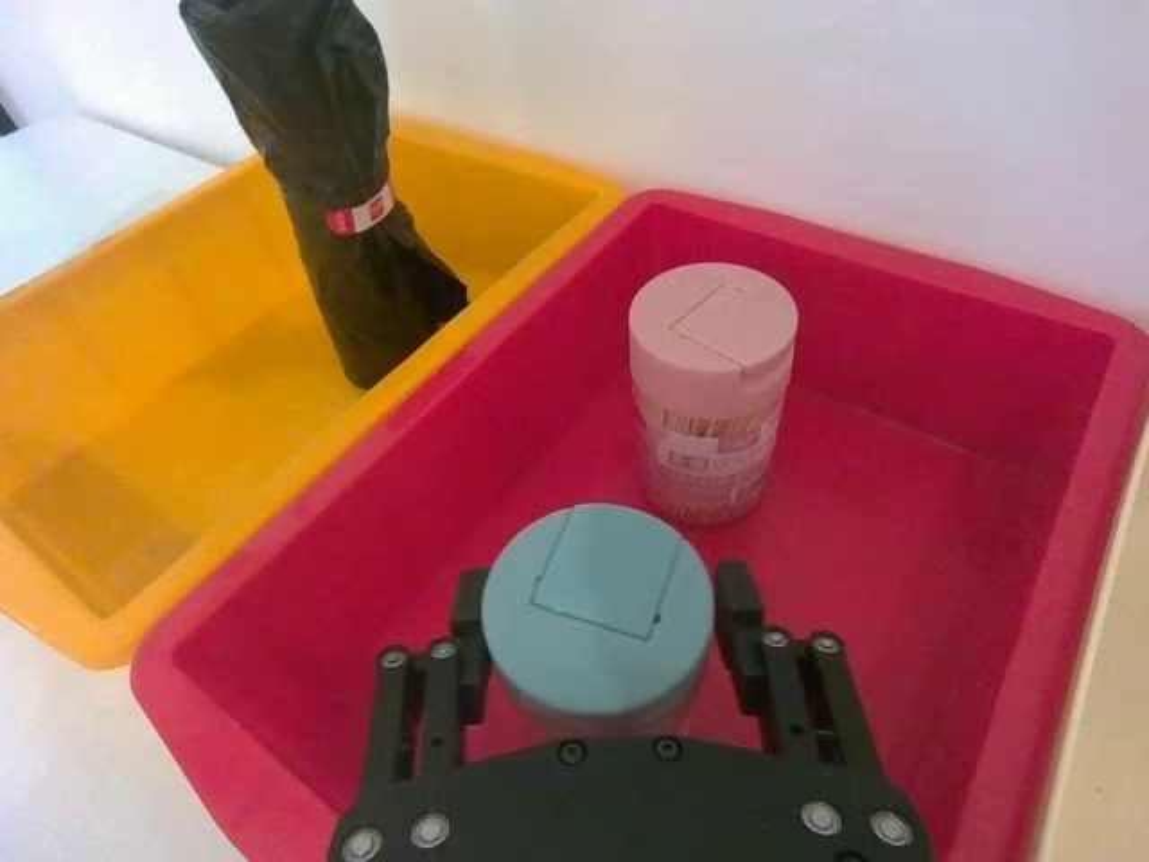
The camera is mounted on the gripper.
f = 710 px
Q: For a two-finger grasp, how wide is the pink-lidded jar @ 711,385 in m? No need to be exact. Format: JSON
A: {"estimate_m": 0.05}
Q: Need to know the nearer one: the teal-lidded jar @ 589,609 or the pink-lidded jar @ 711,385. Format: JSON
A: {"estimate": "teal-lidded jar"}
